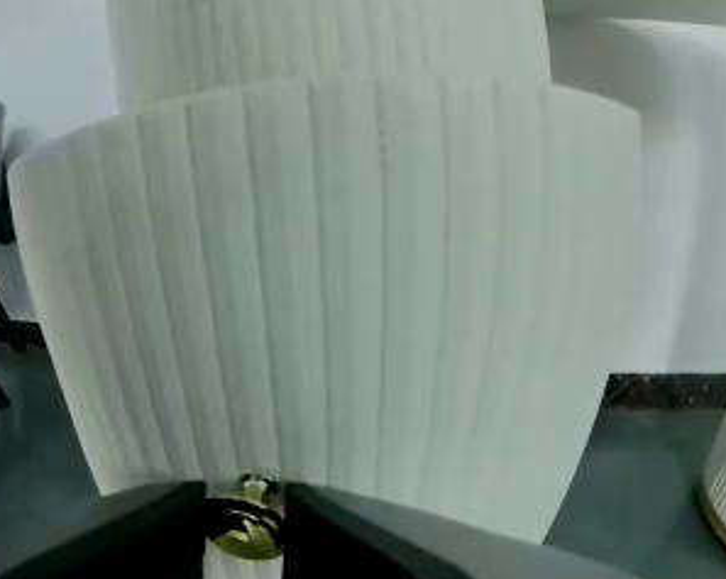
How far is pixel (40,47) from me, looking through this camera? A rough figure will do.
Looks like 645 mm.
Please tell me whether pixel (465,30) or pixel (350,470) is farther from the camera.
Pixel (465,30) is further.
distance from camera to pixel (74,76)? A rough figure will do.
670 mm, roughly.
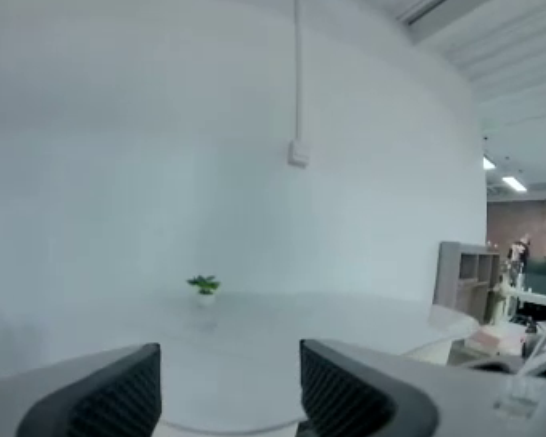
How far is pixel (127,10) from me, looking through this camera? A rough figure will do.
Looks like 703 mm.
Please tell me whether pixel (63,264) or pixel (402,208) is farther from the camera.
Pixel (402,208) is further.
distance from camera to pixel (100,362)? A rough figure will do.
73 mm, roughly.
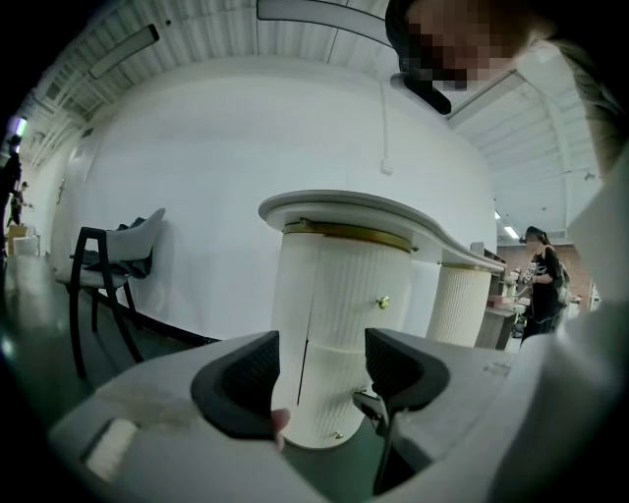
How far is pixel (251,213) from me, looking through this camera? A rough figure will do.
Looks like 739 mm.
Please tell me whether pixel (352,282) or pixel (267,236) is farther from the camera.
Pixel (267,236) is further.
distance from camera to pixel (304,299)? A rough figure will do.
295 mm, roughly.
